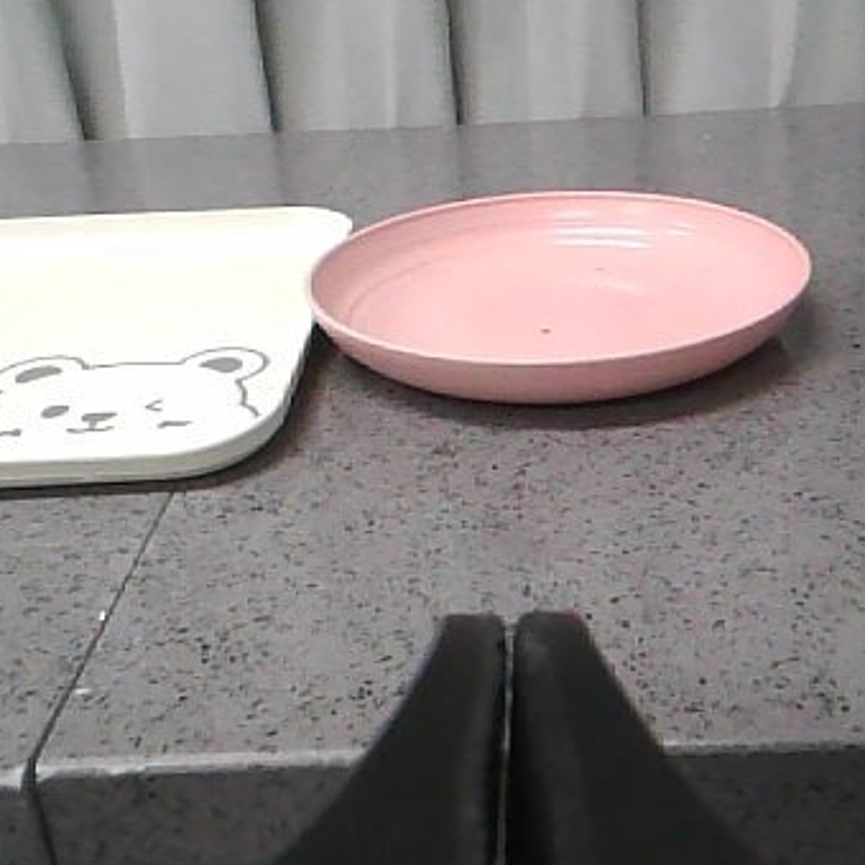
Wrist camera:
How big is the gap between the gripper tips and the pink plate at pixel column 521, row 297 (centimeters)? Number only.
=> 41.1
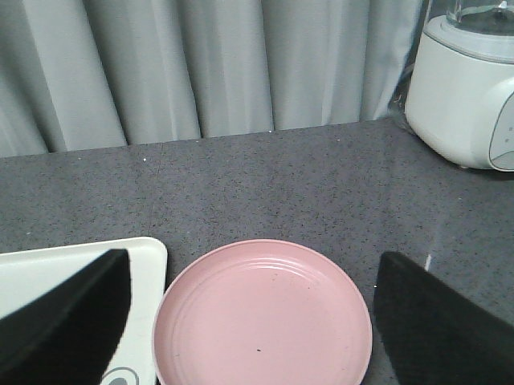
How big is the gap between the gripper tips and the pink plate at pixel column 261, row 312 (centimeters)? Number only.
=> 29.8
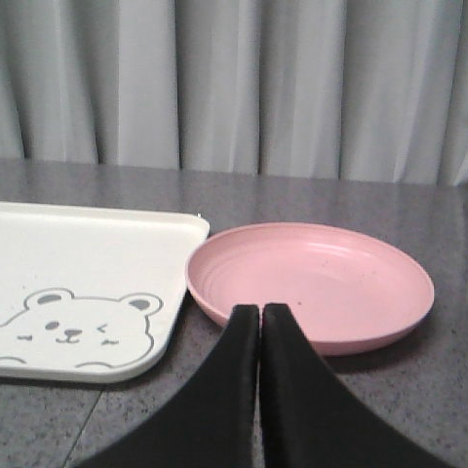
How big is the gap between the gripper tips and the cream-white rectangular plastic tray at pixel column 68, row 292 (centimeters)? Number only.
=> 30.9
